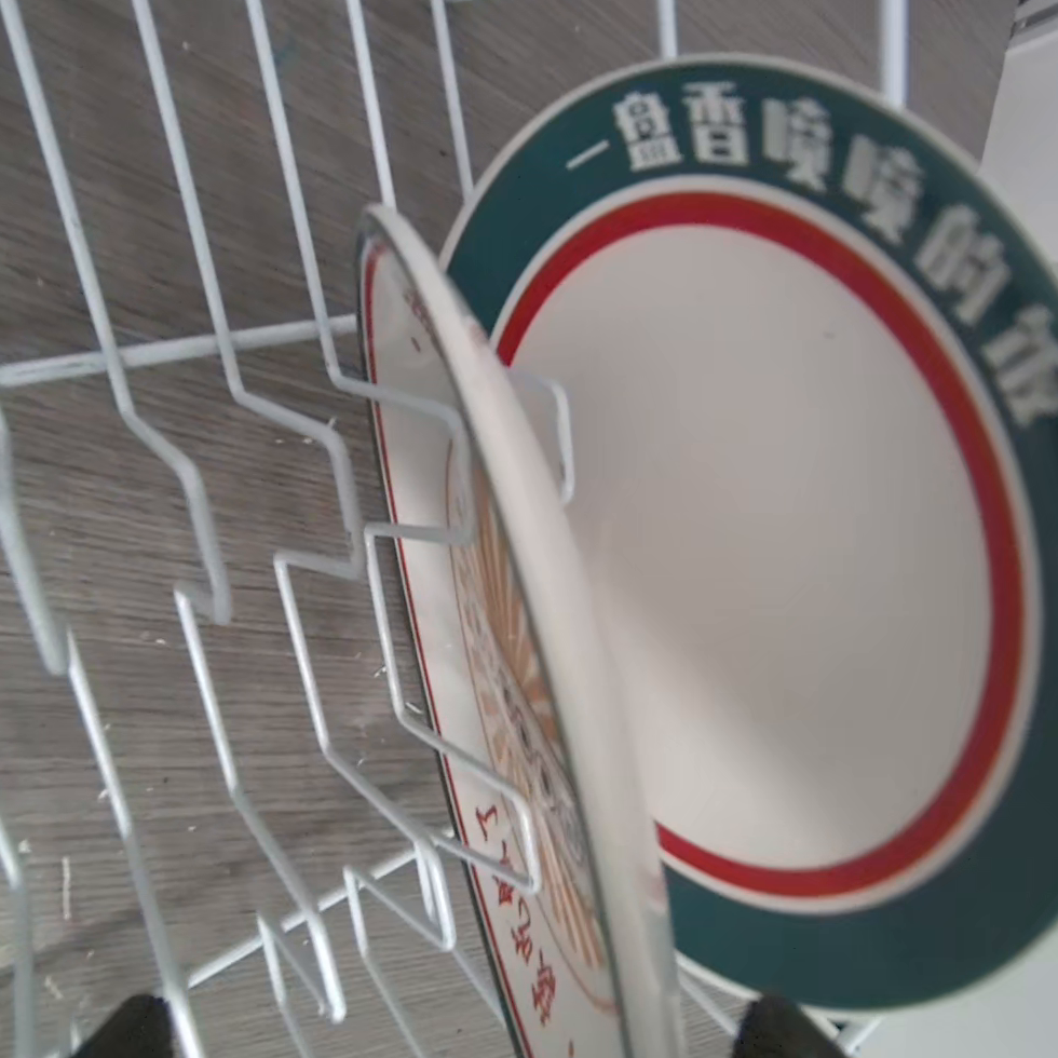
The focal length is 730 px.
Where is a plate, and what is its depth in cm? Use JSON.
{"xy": [799, 407], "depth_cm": 11.7}
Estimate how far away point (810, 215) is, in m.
0.10
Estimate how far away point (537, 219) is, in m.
0.14
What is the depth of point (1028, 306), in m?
0.09
